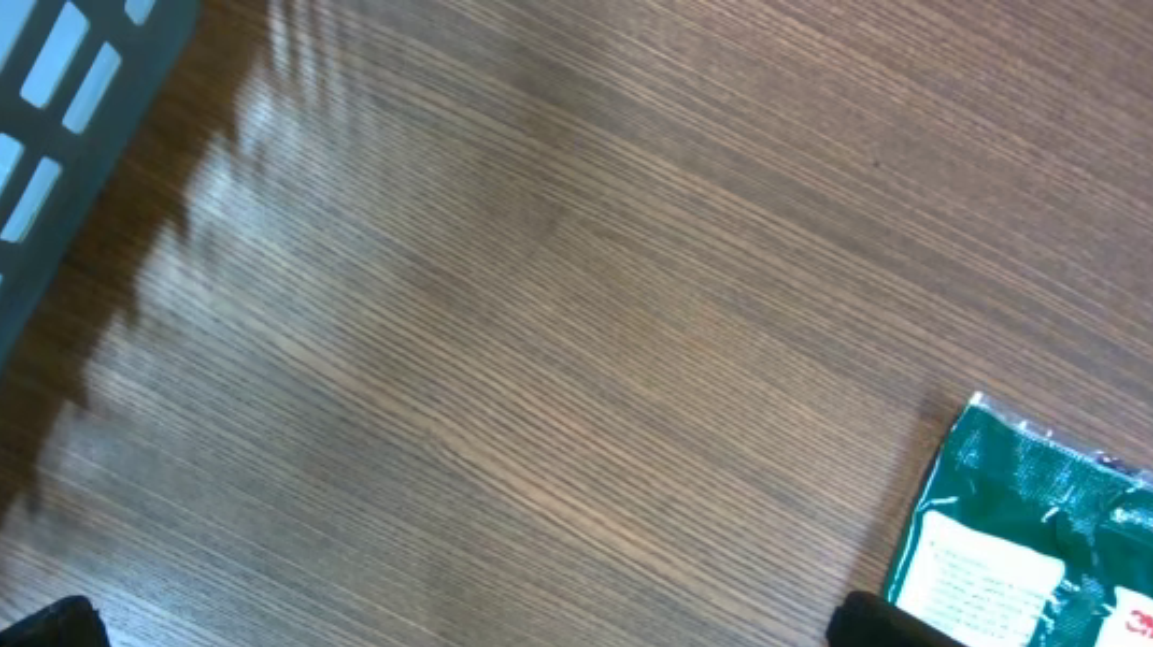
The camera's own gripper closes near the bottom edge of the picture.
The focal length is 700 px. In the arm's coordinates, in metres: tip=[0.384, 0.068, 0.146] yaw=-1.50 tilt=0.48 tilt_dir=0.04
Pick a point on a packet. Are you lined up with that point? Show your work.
Packet: at (1022, 572)
Going straight down, the gripper lands at: (464, 491)
Error right in the picture ≈ 0.201 m
Error up in the picture ≈ -0.027 m
Picture right, in the arm's axes = (cos(yaw), sin(yaw)) = (cos(-1.50), sin(-1.50)) = (0.071, -0.997)
Picture up, in the arm's axes = (-sin(yaw), cos(yaw)) = (0.997, 0.071)
Move = error right × picture right + error up × picture up = 0.201 × (0.071, -0.997) + (-0.027) × (0.997, 0.071) = (-0.013, -0.202) m
New position = tip + move = (0.384, 0.068) + (-0.013, -0.202) = (0.371, -0.134) m
Distance to move = √((-0.013)² + (-0.202)²) = 0.202 m
Lined up (within 0.02 m)? 0.202 ≥ 0.02, so no
